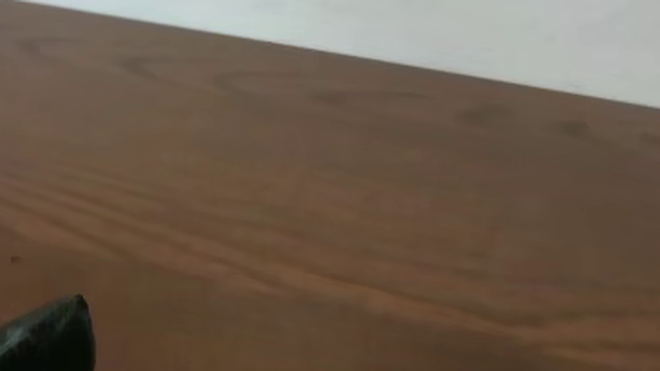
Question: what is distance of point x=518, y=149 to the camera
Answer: The estimated depth of point x=518, y=149 from the camera is 485 mm.

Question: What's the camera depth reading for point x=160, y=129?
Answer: The range from the camera to point x=160, y=129 is 480 mm.

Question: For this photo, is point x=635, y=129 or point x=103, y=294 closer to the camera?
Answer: Comparing how far point x=635, y=129 and point x=103, y=294 are from the camera, the nearer is point x=103, y=294.

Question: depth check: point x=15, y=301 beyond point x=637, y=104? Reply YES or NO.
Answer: NO

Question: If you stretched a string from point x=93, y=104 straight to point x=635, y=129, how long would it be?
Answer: A string stretched from point x=93, y=104 to point x=635, y=129 would measure 486 mm.

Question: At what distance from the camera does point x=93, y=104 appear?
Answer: Looking through the camera, point x=93, y=104 is about 507 mm away.

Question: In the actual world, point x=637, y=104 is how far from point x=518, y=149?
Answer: The actual distance between point x=637, y=104 and point x=518, y=149 is close to 179 mm.

